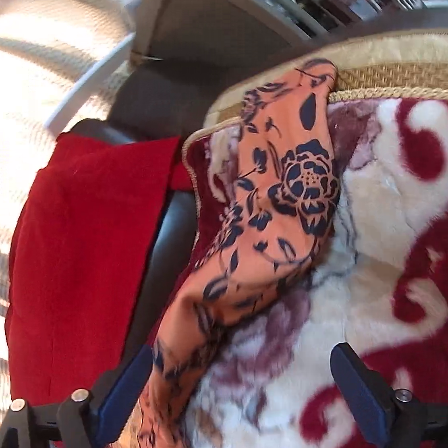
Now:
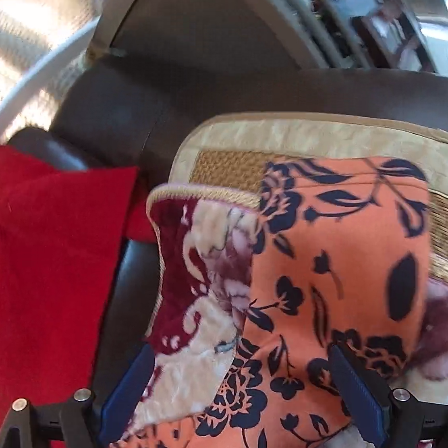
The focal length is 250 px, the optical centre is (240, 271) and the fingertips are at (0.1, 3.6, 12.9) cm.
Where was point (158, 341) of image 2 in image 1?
[193, 267]
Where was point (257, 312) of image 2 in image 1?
[244, 179]
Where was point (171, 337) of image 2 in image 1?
[201, 259]
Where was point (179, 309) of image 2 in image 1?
[208, 237]
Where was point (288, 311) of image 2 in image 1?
[261, 171]
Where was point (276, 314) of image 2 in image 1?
[255, 176]
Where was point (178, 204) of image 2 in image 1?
[203, 144]
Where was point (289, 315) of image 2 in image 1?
[262, 173]
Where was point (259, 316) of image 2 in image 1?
[245, 181]
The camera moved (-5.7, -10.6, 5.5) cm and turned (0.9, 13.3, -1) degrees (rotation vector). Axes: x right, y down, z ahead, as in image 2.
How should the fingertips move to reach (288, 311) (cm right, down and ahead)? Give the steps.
In image 1: (261, 171)
Lens distortion: too large to triangulate
Depth ≈ 14.3 cm
Right of the camera = (x - centre x) * depth / focal length = (288 - 240) * 14.3 / 250 = 2.7 cm
Down from the camera = (y - centre y) * depth / focal length = (311 - 271) * 14.3 / 250 = 2.3 cm
From the fingertips = (right, down, depth) - fingertips = (2.7, 2.3, 14.3) - (0.1, 3.6, 12.9) = (2.6, -1.3, 1.4) cm
Between the fingers? no
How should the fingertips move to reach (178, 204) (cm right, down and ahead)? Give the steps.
In image 1: (203, 144)
Lens distortion: too large to triangulate
Depth ≈ 23.2 cm
Right of the camera ≈ -6.1 cm
Down from the camera ≈ -6.6 cm
From the fingertips = (right, down, depth) - fingertips = (-6.1, -6.6, 23.2) - (0.1, 3.6, 12.9) = (-6.2, -10.2, 10.3) cm
Between the fingers? no
